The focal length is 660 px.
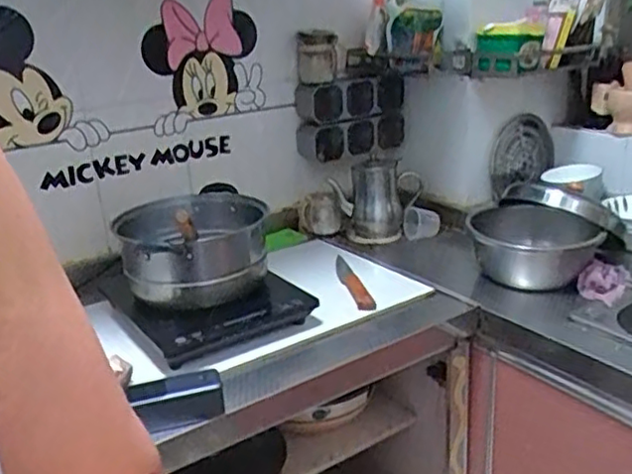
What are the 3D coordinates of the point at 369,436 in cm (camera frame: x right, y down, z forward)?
(11.1, 41.3, 135.6)

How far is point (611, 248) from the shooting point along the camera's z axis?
125.4cm

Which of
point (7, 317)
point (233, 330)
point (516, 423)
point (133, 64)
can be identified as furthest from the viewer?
point (133, 64)

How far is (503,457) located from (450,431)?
4.56 inches

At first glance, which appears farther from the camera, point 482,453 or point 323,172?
point 323,172

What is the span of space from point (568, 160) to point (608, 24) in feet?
1.130

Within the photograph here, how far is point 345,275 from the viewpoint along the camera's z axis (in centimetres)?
128.3

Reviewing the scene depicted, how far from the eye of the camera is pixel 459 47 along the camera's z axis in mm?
1499

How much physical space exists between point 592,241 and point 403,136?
1.963ft

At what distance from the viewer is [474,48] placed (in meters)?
1.502

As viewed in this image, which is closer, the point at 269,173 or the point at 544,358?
the point at 544,358

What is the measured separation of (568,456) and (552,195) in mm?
477

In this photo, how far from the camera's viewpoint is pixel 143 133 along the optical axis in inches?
55.18

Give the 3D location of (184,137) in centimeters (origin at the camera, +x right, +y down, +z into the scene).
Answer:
(-29.3, -22.2, 145.8)

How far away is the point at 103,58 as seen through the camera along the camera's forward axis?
1.351 m

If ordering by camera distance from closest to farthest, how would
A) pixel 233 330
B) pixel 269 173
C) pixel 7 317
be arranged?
pixel 7 317
pixel 233 330
pixel 269 173

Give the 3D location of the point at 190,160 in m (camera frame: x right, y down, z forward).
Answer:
(-0.279, -0.172, 1.464)

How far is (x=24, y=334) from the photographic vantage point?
0.242 metres

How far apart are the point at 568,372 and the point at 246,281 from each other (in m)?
0.560

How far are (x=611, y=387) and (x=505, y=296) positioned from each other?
0.294m

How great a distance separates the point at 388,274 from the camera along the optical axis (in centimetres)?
134.6

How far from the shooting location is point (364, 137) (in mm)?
1746

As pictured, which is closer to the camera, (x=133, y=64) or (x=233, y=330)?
(x=233, y=330)
